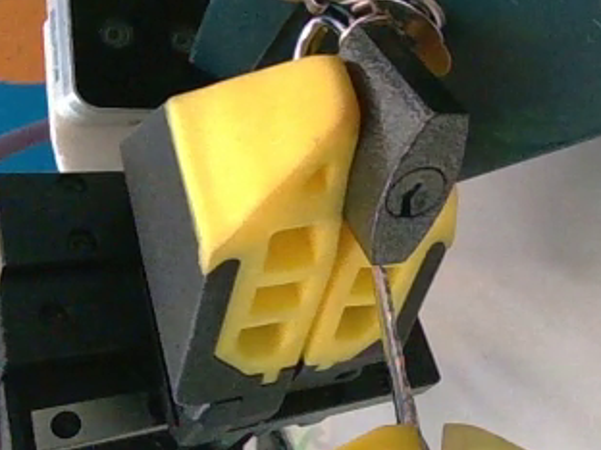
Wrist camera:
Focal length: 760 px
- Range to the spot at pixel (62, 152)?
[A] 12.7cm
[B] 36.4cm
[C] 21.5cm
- C
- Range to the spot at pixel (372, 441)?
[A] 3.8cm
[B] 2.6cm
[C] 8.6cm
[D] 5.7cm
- C
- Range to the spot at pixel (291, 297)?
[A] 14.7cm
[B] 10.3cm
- A
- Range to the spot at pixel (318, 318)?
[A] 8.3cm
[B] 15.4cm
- B
